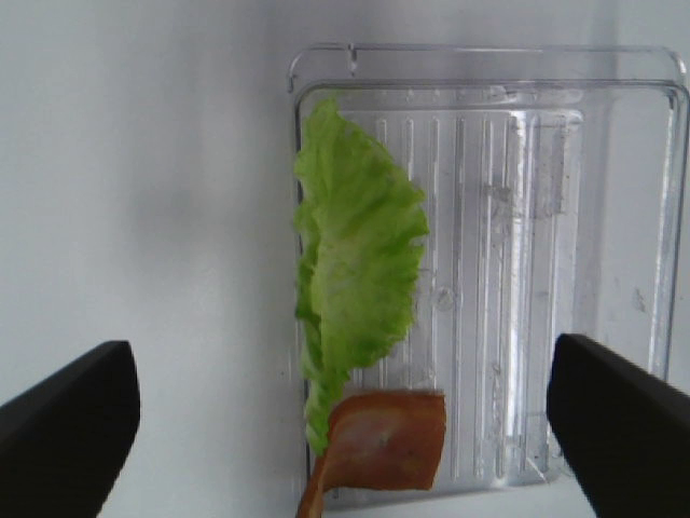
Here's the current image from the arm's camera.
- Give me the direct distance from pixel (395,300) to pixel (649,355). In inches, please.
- Around 5.1 in, point to point.
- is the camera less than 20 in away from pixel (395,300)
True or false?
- true
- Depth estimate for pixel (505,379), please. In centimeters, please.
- The depth is 24.3 cm.
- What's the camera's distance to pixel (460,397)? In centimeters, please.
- Maybe 24.1 cm.
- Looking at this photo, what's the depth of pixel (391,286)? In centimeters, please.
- About 22.1 cm.
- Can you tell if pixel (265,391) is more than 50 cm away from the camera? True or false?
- false
